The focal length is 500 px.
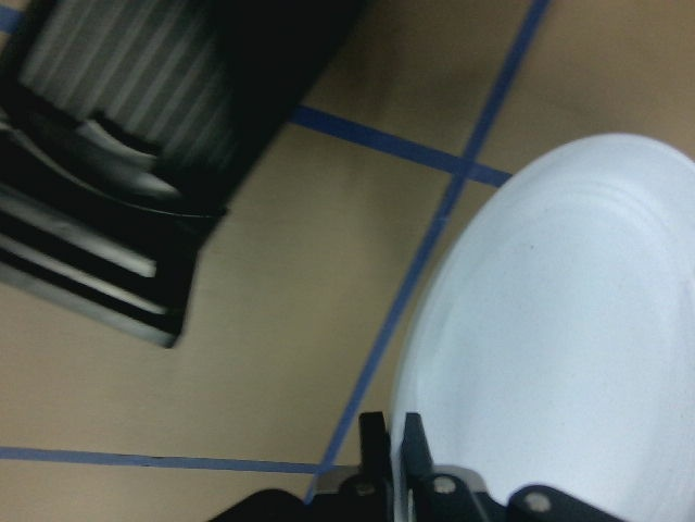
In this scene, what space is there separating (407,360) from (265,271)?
0.429 ft

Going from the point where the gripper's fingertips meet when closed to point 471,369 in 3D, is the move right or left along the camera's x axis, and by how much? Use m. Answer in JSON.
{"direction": "right", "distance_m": 0.033}

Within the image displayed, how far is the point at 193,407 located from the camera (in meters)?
0.321

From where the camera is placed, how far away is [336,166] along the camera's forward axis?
0.273 metres

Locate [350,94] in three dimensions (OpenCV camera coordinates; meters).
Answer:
(0.000, -0.086, 0.258)

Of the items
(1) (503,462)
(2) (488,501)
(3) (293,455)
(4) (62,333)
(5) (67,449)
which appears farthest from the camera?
(3) (293,455)

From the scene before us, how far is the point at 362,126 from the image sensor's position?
0.266 m

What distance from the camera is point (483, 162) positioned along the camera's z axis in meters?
0.295

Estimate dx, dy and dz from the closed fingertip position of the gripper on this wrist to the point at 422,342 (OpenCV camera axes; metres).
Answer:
(0.014, -0.029, 0.021)

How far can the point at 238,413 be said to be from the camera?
1.094ft

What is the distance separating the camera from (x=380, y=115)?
267mm

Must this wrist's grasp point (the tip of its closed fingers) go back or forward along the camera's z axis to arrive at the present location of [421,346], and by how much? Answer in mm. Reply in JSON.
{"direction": "forward", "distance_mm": 21}

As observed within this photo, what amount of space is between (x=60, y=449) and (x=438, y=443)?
0.251 m

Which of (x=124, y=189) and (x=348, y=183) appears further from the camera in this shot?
(x=348, y=183)

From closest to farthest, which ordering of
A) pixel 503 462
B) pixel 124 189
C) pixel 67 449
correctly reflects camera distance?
pixel 503 462 < pixel 124 189 < pixel 67 449

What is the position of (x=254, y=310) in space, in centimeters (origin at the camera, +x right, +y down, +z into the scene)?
(-5.7, 2.8, 30.1)

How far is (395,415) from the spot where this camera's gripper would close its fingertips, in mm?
10

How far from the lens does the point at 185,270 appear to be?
258 millimetres

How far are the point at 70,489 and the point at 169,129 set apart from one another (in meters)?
0.252

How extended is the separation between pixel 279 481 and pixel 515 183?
0.294 meters

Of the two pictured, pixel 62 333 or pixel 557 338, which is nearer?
pixel 557 338

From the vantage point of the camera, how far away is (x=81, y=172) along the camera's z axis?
0.219 meters

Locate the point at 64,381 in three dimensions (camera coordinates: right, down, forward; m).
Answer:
(-0.165, 0.068, 0.290)

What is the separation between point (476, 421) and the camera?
0.628ft

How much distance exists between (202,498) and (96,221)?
229 millimetres

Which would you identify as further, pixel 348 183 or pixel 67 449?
pixel 67 449

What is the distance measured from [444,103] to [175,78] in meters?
0.139
